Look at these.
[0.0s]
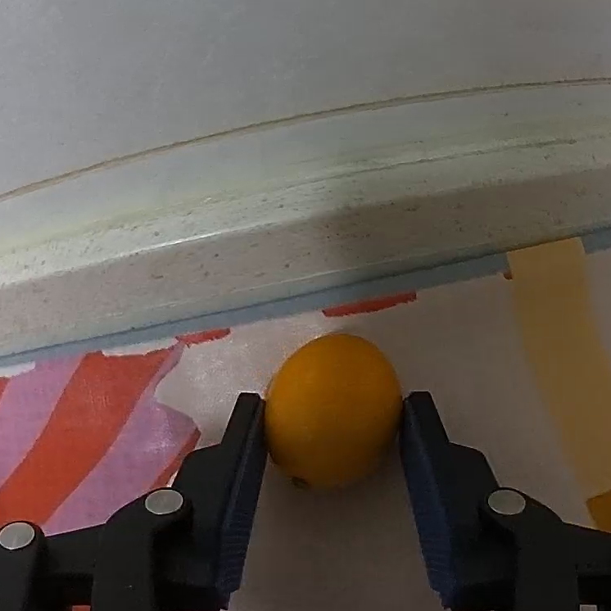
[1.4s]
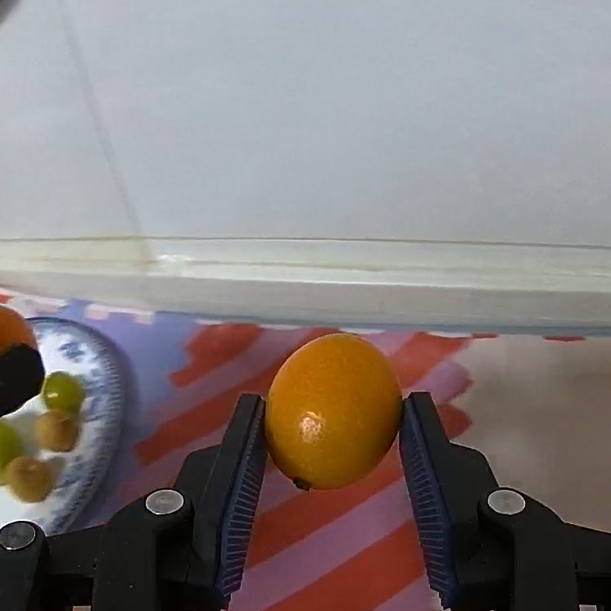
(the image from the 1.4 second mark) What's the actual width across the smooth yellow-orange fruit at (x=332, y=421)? 0.036 m
